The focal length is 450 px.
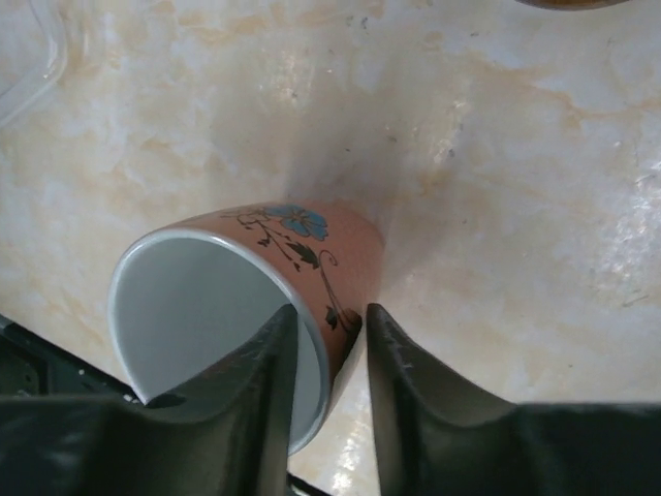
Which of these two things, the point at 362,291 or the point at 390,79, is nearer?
the point at 362,291

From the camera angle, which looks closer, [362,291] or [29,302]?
[362,291]

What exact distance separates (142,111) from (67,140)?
65mm

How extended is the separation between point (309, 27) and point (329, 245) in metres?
0.110

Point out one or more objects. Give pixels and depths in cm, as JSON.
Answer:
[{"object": "pink floral cup", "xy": [319, 248], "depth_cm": 14.4}]

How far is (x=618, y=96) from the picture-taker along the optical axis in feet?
0.534

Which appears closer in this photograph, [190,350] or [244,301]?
[190,350]

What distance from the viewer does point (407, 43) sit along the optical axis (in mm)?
186

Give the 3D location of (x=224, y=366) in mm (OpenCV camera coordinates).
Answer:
(-22, 24, 93)

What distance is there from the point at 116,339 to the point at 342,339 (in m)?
0.080

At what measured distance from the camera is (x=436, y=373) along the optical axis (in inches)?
3.44

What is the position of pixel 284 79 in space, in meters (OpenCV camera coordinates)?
(-0.022, -0.080, 0.212)

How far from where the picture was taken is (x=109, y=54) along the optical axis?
247mm

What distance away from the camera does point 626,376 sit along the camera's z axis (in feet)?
0.624

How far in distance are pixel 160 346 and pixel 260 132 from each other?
4.52 inches

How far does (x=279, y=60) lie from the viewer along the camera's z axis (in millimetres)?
210

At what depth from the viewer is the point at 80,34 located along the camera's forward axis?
0.251 metres

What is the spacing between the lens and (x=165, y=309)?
0.166m
